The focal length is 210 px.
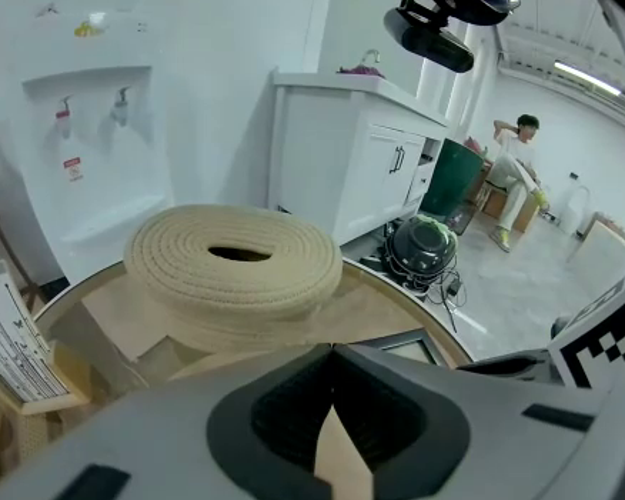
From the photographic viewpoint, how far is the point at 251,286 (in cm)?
17.9

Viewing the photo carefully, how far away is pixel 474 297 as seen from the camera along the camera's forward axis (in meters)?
1.015

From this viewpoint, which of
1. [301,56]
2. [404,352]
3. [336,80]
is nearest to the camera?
[404,352]

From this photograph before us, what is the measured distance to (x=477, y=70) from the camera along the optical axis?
2221 millimetres

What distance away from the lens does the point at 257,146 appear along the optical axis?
92.5cm

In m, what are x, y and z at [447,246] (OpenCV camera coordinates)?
(0.663, -0.012, 0.949)

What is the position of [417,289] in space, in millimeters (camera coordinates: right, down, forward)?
(497, 193, 955)

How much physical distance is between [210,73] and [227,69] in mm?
70

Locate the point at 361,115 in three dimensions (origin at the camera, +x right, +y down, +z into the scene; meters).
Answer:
(0.147, -0.419, 0.587)

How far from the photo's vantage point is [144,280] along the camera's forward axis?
158 mm

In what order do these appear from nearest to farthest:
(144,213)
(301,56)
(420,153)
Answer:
(144,213) → (301,56) → (420,153)

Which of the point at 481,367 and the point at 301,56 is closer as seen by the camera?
the point at 481,367

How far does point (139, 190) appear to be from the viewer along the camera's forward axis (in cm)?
41.1

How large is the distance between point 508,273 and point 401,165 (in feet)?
4.192

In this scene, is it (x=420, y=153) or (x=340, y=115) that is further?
(x=420, y=153)

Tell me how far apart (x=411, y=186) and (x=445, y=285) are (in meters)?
0.596

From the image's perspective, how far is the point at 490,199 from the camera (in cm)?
222.8

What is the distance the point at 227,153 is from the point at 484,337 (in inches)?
56.41

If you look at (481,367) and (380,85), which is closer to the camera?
(481,367)

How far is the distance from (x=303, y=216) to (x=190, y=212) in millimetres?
749

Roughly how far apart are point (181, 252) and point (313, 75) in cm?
78.2

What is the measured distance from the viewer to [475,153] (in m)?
1.313

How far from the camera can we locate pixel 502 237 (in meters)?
1.572
